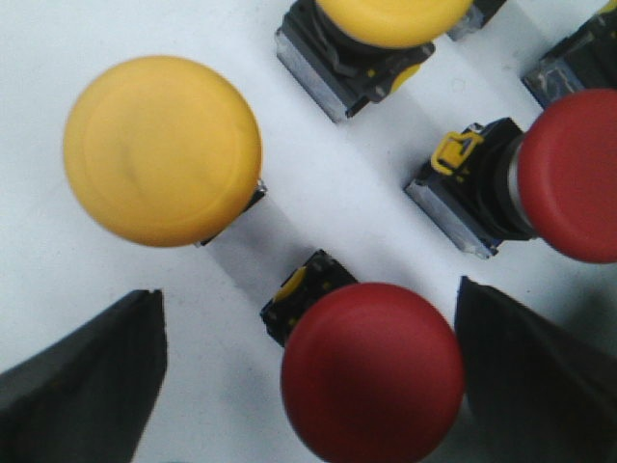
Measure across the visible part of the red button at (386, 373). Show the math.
True span ≈ 3.8 cm
Edge pixels: (281, 373), (463, 373)
Span in the image = 463 - 281 = 182 px
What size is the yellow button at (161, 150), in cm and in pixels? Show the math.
True span ≈ 3.7 cm
Edge pixels: (65, 150), (260, 150)
Span in the image = 260 - 65 = 195 px
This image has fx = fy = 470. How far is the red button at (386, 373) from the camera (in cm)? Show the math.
Depth = focal length · true span / span in the image = 470 · 3.8 / 182 = 9.8 cm
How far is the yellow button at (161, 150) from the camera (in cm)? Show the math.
Depth = focal length · true span / span in the image = 470 · 3.7 / 195 = 8.9 cm
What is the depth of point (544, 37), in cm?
18.2
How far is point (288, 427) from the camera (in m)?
0.167
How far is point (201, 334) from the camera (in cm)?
16.4
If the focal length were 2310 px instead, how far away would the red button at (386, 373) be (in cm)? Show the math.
Depth = focal length · true span / span in the image = 2310 · 3.8 / 182 = 48.2 cm
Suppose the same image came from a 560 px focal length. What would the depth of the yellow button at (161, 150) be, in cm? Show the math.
Depth = focal length · true span / span in the image = 560 · 3.7 / 195 = 10.6 cm
